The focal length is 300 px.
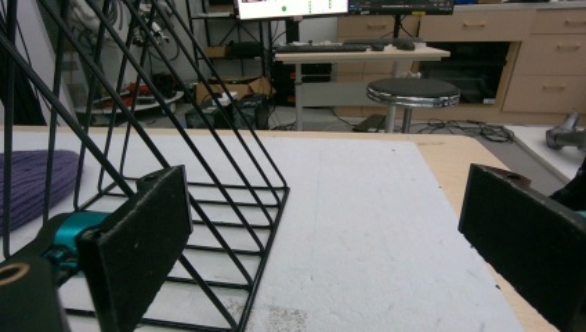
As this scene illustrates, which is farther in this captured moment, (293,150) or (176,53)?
(176,53)

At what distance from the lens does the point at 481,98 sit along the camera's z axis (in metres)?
2.361

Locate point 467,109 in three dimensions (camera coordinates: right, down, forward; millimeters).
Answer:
(1390, -440, 2375)

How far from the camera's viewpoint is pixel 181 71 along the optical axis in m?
3.269

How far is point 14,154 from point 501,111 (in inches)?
110.76

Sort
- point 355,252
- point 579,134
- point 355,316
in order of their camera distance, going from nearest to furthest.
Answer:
point 355,316 < point 355,252 < point 579,134

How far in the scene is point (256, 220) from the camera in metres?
0.265

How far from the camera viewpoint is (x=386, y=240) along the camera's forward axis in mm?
237

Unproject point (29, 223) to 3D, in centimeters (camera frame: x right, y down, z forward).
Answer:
(-23.8, 5.2, 26.9)

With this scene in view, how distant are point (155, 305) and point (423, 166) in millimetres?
300

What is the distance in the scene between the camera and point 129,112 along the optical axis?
6.11 inches

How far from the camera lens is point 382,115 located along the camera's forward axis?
8.157ft

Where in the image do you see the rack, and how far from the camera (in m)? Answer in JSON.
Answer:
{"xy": [172, 172], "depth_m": 0.082}

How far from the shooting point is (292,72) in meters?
2.804

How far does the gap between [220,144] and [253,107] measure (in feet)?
5.232

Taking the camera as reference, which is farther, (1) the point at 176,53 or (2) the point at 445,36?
(1) the point at 176,53

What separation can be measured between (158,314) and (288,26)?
1779 millimetres

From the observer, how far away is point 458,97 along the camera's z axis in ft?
3.262
